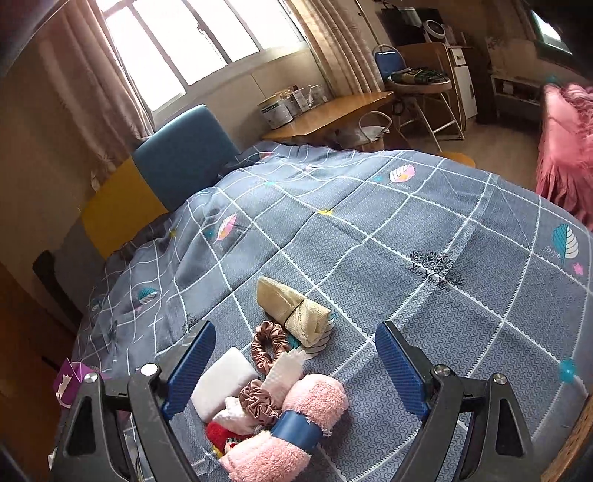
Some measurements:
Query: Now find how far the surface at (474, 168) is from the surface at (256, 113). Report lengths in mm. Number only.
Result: 1131
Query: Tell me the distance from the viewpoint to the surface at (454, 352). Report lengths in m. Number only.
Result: 0.163
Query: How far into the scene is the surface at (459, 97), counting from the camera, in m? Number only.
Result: 1.055
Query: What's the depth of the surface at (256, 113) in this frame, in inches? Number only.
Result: 41.8
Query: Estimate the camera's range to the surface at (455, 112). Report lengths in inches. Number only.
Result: 45.6
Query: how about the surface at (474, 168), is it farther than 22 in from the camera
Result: No.
